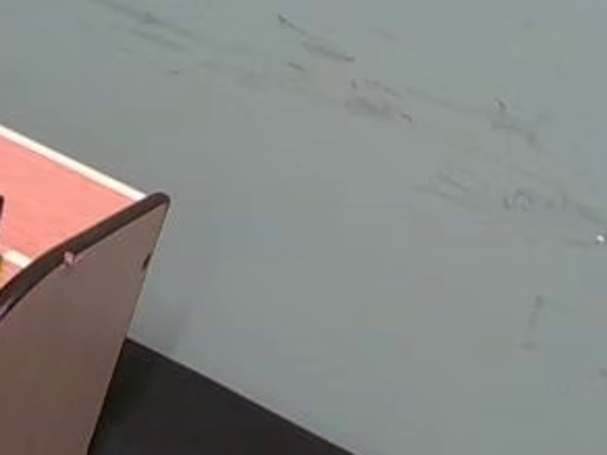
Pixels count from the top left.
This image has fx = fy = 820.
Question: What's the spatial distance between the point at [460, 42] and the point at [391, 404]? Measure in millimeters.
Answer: I get 183mm.

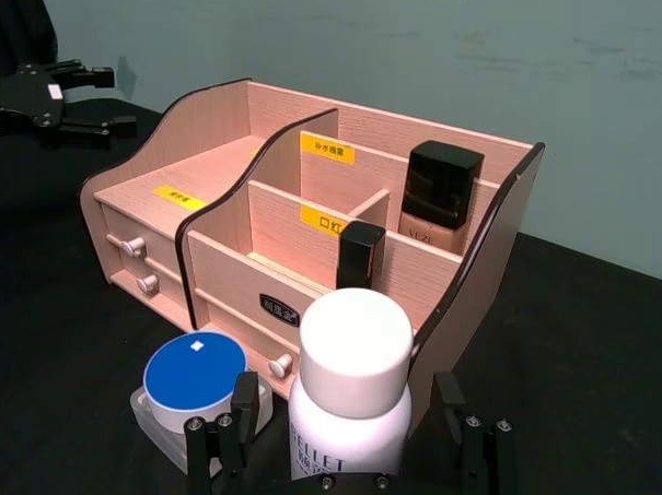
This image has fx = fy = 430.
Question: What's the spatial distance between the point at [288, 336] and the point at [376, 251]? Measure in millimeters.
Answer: I get 80mm.

